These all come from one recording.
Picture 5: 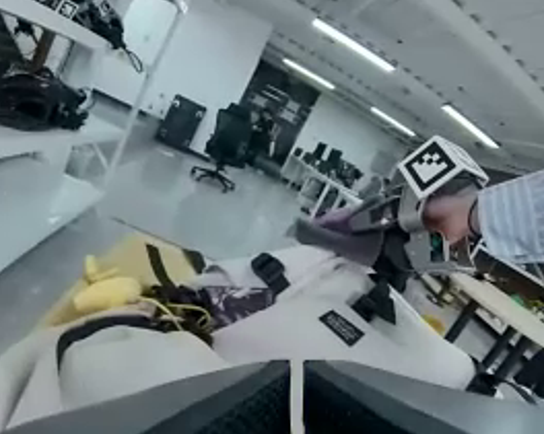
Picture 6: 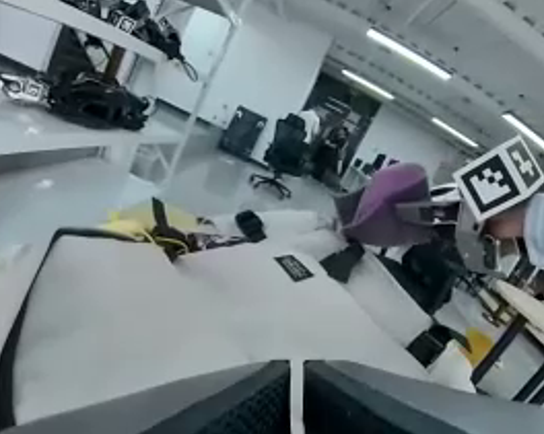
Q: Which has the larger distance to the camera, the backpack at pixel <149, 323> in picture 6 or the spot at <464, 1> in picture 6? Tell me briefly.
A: The spot at <464, 1> in picture 6 is further.
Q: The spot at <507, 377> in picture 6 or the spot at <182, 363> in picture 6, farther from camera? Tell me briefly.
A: Farther: the spot at <507, 377> in picture 6
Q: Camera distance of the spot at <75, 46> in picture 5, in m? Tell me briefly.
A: 1.7 m, roughly.
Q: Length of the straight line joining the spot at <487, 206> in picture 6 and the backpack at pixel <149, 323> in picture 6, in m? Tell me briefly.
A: Best guess: 0.4 m.
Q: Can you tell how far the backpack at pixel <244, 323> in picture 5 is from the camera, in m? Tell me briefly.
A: The camera is 0.3 m from the backpack at pixel <244, 323> in picture 5.
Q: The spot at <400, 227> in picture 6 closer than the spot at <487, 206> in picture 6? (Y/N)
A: N
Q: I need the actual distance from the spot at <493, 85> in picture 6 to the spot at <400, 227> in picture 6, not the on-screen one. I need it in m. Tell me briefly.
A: Just about 4.7 m.
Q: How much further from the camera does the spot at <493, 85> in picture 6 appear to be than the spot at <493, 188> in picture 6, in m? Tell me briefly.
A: Around 3.3 m, I think.
